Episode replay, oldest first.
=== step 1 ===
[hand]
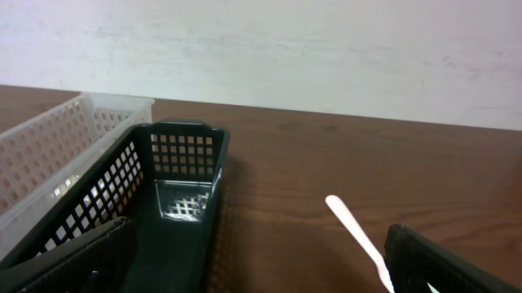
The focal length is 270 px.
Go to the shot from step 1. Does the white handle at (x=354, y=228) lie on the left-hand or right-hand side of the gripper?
right
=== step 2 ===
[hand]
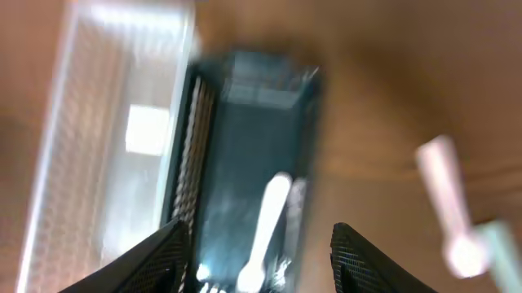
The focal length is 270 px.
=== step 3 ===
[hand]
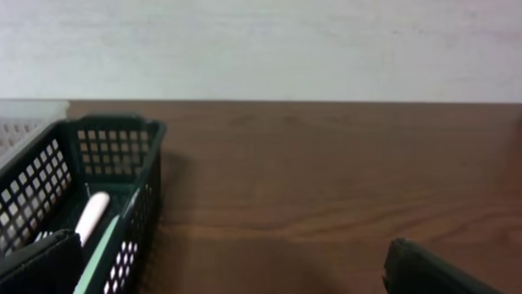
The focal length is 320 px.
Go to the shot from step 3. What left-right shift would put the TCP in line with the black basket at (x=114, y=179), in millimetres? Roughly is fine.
142 mm to the left
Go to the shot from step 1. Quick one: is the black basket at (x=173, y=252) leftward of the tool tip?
yes
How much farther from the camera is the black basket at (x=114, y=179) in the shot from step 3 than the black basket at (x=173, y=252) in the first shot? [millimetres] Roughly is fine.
108 mm
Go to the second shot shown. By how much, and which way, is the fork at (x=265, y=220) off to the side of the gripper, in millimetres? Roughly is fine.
7 mm to the right
